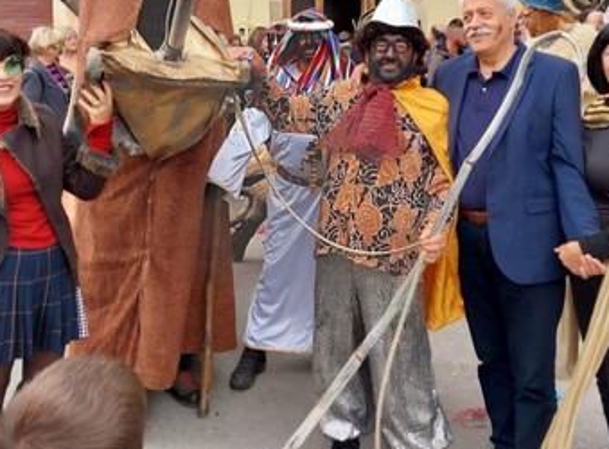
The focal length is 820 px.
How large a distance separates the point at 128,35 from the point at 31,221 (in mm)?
729

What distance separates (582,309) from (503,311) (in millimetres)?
257

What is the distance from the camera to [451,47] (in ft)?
20.5

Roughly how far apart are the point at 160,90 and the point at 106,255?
991mm

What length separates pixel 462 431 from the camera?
3614 mm

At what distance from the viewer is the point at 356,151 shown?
2.84 meters

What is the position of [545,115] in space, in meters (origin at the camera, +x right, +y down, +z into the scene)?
(0.76, -0.34, 2.55)

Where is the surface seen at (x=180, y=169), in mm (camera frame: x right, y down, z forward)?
(-507, -227, 3392)

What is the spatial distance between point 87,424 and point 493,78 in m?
1.81

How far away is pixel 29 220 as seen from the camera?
275cm

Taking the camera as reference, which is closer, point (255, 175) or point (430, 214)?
point (430, 214)

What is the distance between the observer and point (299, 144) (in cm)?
347

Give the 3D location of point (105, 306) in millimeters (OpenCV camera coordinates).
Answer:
(-826, 334, 3494)

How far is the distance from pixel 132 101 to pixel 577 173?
1.47 metres

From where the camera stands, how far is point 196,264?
376 cm

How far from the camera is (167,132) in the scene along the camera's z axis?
9.85 feet

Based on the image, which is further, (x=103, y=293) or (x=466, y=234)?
(x=103, y=293)

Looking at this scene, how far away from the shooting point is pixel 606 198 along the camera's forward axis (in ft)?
8.55

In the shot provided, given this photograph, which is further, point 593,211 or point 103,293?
point 103,293

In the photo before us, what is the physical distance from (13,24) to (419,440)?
1122 centimetres

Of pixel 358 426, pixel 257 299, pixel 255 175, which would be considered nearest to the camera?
pixel 358 426

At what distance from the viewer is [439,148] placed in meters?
2.81

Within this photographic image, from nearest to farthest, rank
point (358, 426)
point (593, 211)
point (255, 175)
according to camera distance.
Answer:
1. point (593, 211)
2. point (358, 426)
3. point (255, 175)
